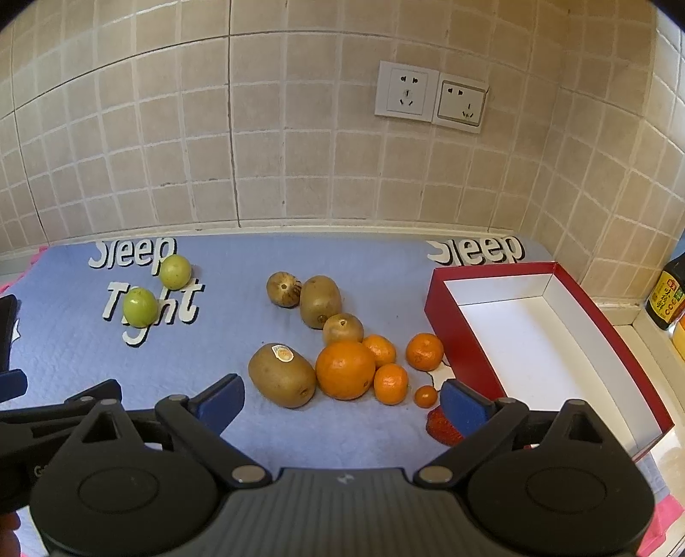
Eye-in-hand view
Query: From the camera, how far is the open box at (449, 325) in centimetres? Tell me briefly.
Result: Maybe 33.7 cm.
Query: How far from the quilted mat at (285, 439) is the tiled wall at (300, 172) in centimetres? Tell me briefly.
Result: It comes to 36.3 cm.
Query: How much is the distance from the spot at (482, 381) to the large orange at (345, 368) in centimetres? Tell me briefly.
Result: Roughly 13.0 cm.
